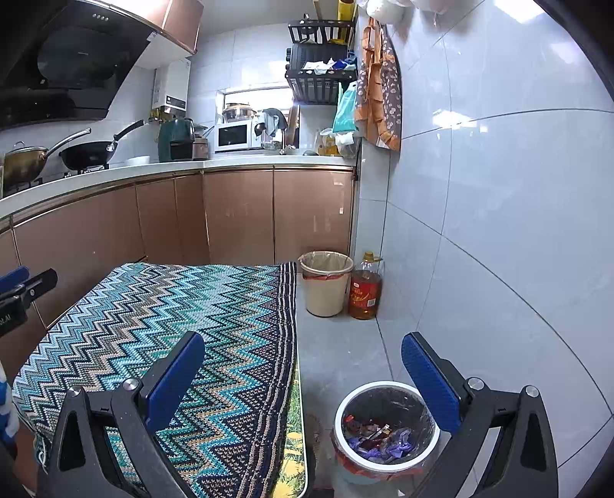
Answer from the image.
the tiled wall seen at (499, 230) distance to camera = 31 centimetres.
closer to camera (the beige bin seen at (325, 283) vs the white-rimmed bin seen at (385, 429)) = The white-rimmed bin.
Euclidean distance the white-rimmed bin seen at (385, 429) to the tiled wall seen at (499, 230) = 56 centimetres.
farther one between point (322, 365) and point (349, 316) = Point (349, 316).
